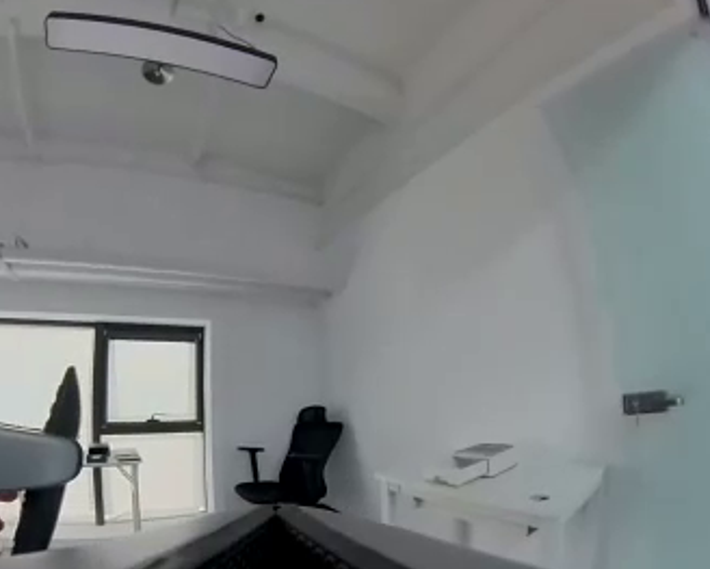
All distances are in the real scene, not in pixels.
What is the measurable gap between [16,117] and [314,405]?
3453mm

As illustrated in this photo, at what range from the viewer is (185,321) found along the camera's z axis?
242.3 centimetres

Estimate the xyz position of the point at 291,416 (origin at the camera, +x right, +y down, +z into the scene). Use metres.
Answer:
(-0.524, 1.131, 2.615)

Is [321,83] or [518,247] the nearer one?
[518,247]

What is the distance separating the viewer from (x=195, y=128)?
2.46m

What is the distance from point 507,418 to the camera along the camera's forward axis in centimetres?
151.1

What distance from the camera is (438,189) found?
2.09 metres

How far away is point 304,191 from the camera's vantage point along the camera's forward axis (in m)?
3.36

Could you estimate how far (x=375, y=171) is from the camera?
2785mm

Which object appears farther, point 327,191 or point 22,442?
point 327,191

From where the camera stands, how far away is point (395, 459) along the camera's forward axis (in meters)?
2.03

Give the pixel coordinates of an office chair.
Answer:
(288,459)

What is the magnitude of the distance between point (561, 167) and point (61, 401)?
1.86 metres

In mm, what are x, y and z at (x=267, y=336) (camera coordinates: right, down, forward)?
(-756, 444, 2753)

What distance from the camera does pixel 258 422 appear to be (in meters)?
2.44

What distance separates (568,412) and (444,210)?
1.27 metres

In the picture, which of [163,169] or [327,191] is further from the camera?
[327,191]

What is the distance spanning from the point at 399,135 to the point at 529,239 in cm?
144.2
